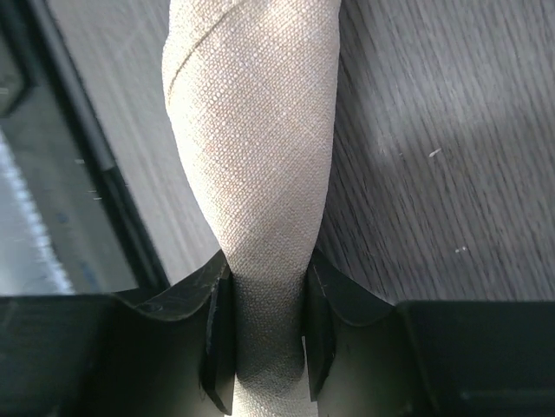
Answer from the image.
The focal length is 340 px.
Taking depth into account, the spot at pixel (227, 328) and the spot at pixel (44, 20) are 0.249 m apart.
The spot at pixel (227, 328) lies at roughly 0.088 m from the camera.
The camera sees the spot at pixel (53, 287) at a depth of 0.325 m.
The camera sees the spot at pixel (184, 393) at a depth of 0.061 m.
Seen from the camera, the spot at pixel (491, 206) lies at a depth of 0.107 m.
